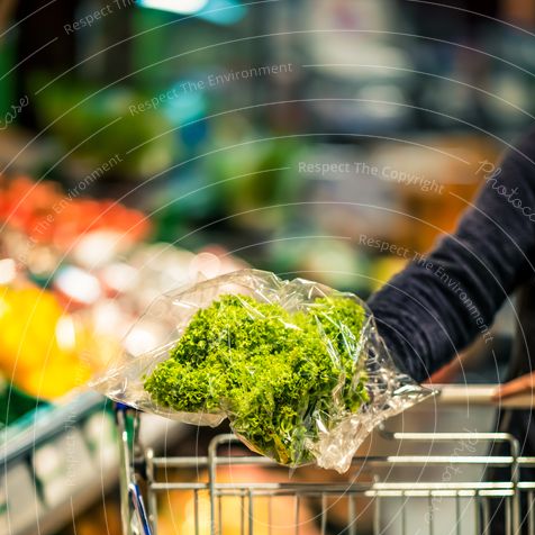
The distance from the surface at (527, 350) to the plastic wrapped lettuce seen at (264, 368) is 0.58 m.
In this image, the depth of the plastic wrapped lettuce seen at (264, 368) is roughly 1.86 m.
Along the camera's viewing axis, the surface at (527, 350) is 2.32 m out.
The surface at (374, 369) lies at roughly 1.98 m from the camera.
In this image, the depth of the surface at (197, 411) is roughly 1.89 m.
From the look of it, the surface at (76, 454) is 2.43 m from the camera.
distance from the surface at (76, 454) to the surface at (197, 411) is roughly 0.58 m
